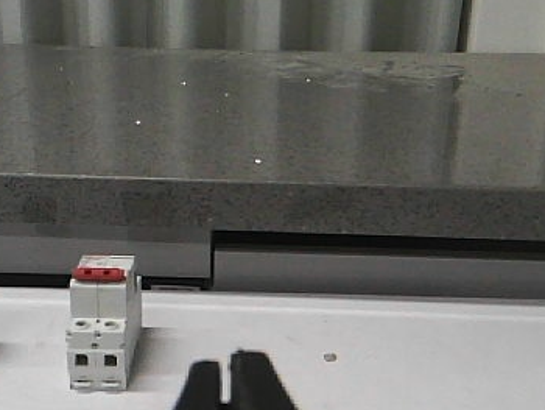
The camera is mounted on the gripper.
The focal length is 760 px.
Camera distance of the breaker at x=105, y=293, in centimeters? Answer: That's 46.7 centimeters.
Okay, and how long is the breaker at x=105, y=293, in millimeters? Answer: Probably 82 millimeters.
